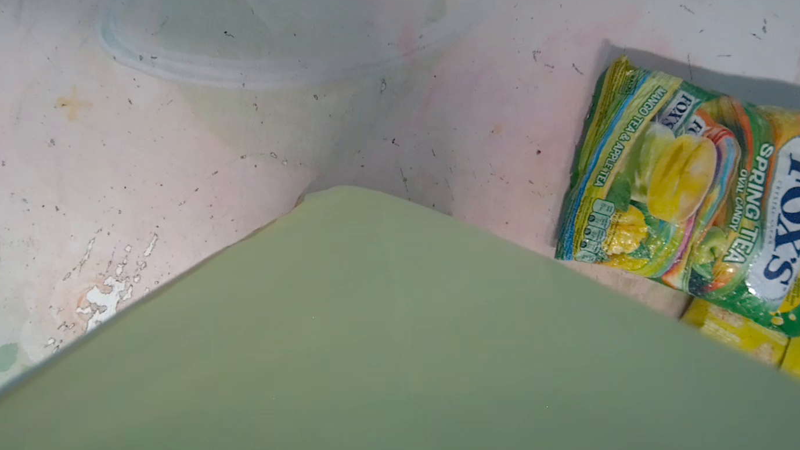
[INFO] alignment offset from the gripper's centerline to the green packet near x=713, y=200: 21 centimeters to the right / 2 centimeters down.
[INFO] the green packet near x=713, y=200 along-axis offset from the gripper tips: 15 centimeters.
